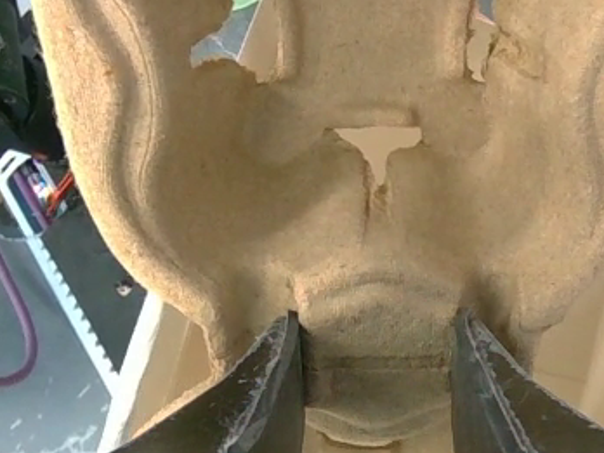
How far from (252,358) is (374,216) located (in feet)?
0.145

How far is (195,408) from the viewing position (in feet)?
0.320

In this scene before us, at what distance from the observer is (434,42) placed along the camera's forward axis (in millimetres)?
145

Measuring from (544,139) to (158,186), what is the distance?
0.222 feet

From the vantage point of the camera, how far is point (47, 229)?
564 mm

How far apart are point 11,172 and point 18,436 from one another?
0.194 m

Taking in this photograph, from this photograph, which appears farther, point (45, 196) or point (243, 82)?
point (45, 196)

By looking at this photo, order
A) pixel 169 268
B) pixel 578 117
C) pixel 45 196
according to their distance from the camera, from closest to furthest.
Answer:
pixel 578 117 < pixel 169 268 < pixel 45 196

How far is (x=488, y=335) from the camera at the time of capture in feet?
0.421

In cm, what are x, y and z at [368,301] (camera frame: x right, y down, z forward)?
(1.3, 1.4, 13.8)

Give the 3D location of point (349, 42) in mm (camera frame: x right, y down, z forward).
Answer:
(10, -36, 148)

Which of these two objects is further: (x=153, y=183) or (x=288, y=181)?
(x=288, y=181)

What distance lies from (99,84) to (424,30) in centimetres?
6.2

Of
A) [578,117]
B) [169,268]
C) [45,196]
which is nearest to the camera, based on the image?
[578,117]

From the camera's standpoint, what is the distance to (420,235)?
146 mm

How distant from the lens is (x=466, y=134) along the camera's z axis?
148 millimetres

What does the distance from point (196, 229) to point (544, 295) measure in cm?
6.4

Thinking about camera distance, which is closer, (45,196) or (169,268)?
(169,268)

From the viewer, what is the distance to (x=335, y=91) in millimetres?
152

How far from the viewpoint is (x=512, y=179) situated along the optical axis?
140 millimetres

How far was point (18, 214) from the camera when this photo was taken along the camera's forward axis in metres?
0.581

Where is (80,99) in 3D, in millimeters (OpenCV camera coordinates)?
(-34, -20, 122)

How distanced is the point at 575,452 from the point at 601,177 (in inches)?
2.20
